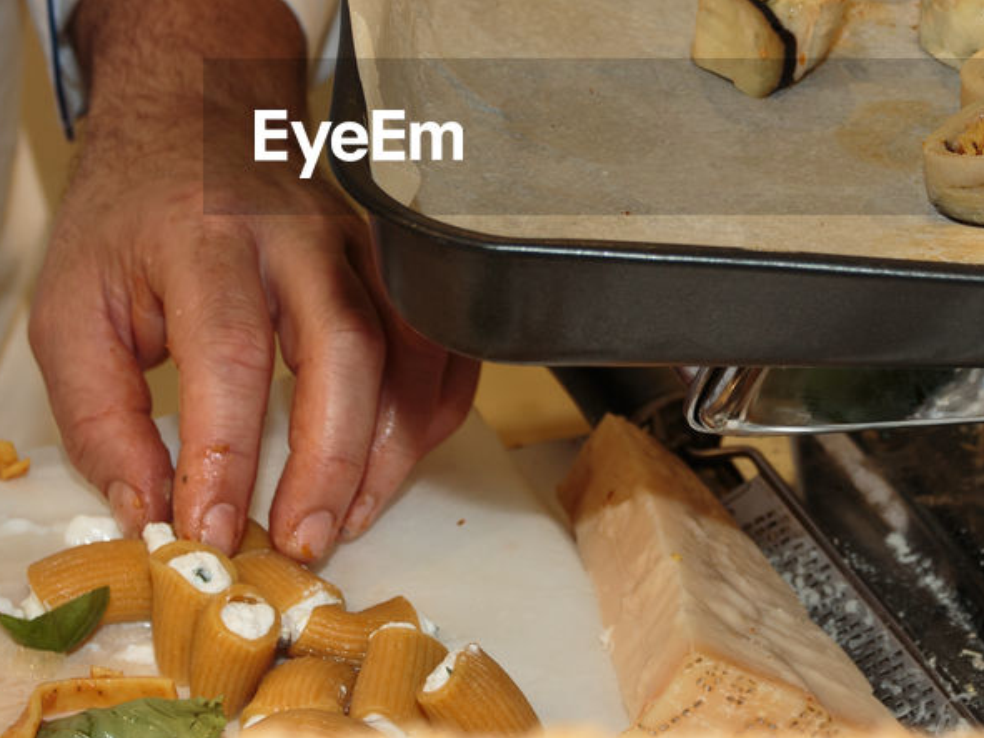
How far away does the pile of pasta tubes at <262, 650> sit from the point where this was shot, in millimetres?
I'd say 791mm.

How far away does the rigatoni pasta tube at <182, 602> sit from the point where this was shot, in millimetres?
I'd say 804mm.

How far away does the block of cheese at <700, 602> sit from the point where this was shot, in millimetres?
I'd say 784mm.

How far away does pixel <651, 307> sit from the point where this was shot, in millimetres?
I'd say 700mm.

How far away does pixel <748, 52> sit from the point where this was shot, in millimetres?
I'd say 882mm.

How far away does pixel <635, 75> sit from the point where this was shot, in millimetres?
I'd say 902mm.

